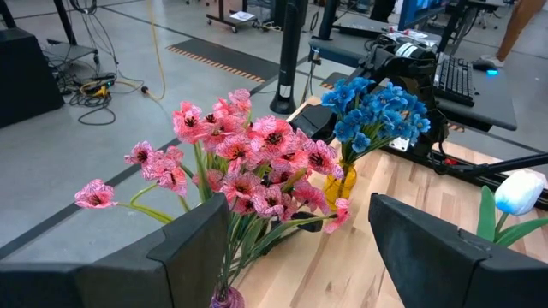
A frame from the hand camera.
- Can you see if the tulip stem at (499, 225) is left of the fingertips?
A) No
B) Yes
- A) No
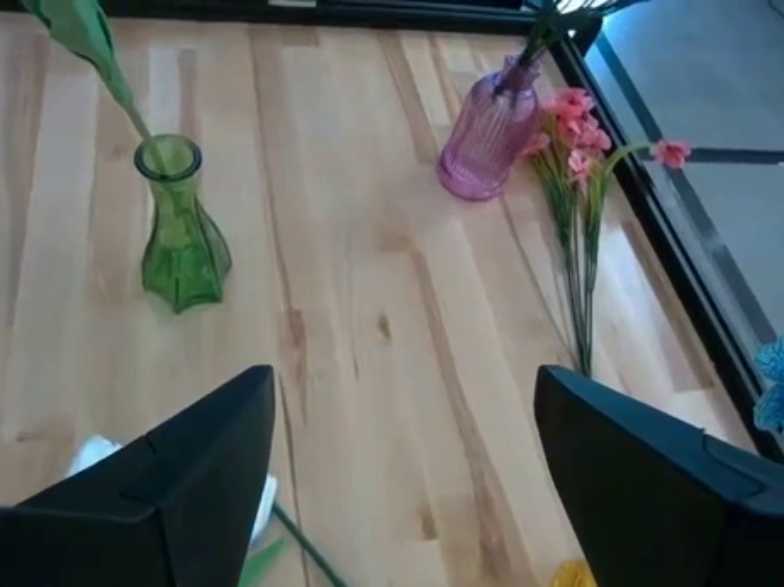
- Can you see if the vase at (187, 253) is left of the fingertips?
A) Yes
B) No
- A) Yes
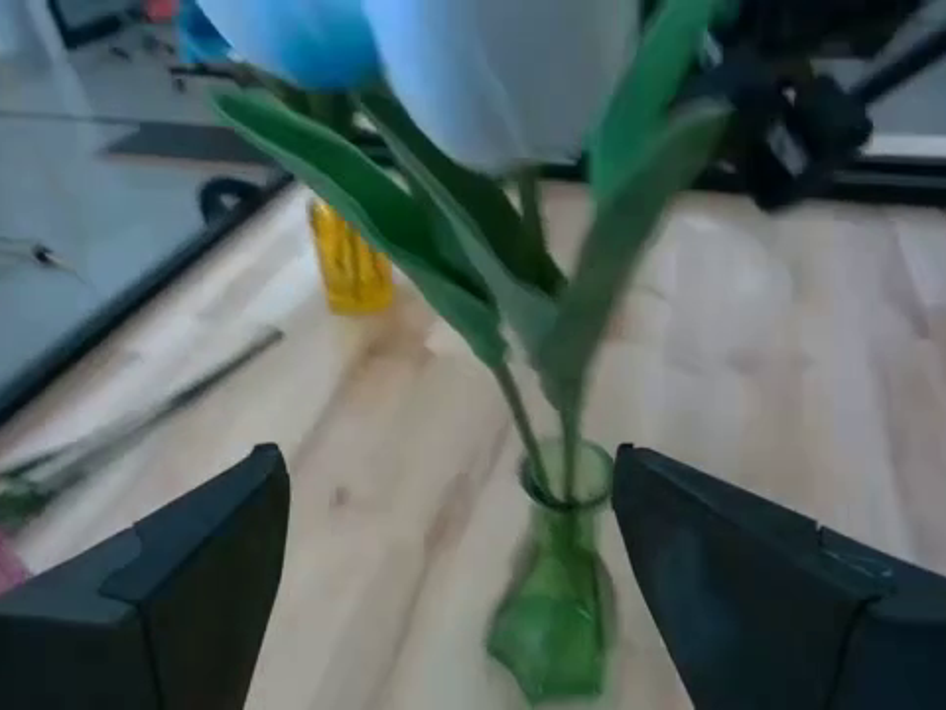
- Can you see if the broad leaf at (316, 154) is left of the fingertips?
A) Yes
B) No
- A) Yes
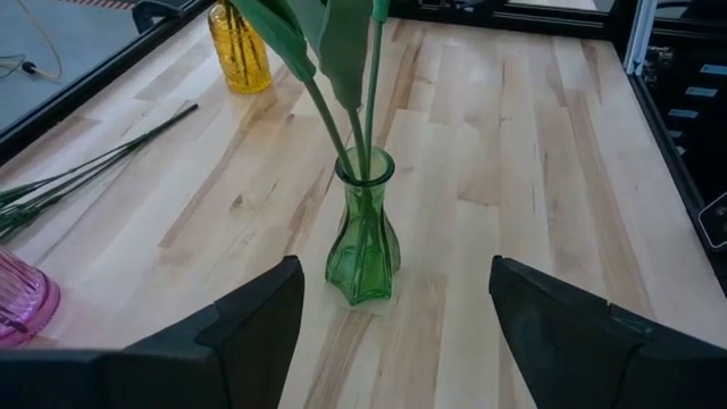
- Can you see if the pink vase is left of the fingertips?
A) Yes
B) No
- A) Yes
